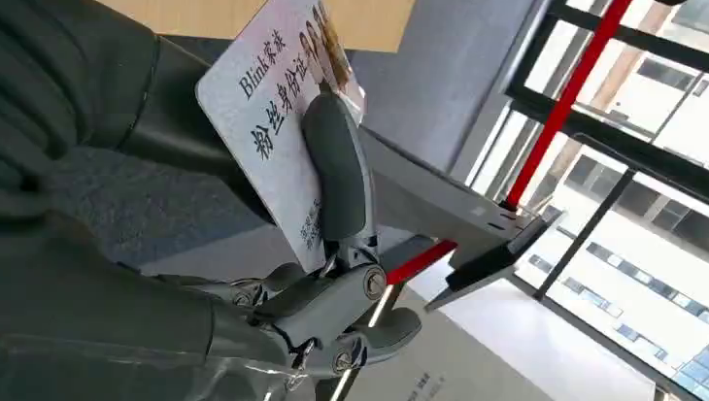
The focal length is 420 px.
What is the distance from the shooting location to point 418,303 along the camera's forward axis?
10.695ft

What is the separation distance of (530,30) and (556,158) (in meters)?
1.02

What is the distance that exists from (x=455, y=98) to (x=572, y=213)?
1427 mm

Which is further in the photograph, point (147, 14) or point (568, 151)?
point (568, 151)

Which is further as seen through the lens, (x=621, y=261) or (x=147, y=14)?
(x=621, y=261)

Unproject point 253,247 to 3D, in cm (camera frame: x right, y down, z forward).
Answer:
(-48.8, 22.5, 200.6)

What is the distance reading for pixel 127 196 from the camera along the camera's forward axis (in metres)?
1.32

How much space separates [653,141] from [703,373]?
69.27 inches

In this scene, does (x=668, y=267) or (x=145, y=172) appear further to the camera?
(x=668, y=267)

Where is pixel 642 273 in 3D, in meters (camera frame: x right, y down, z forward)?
(2.193, 0.557, 3.210)

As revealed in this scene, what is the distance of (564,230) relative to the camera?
3483 mm

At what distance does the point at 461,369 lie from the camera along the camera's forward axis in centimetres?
304.8

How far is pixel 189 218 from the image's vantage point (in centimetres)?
158.4

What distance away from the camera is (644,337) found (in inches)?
128.51

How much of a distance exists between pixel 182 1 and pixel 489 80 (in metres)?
3.22

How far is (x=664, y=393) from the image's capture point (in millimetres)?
3111

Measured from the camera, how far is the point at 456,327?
303.4 cm
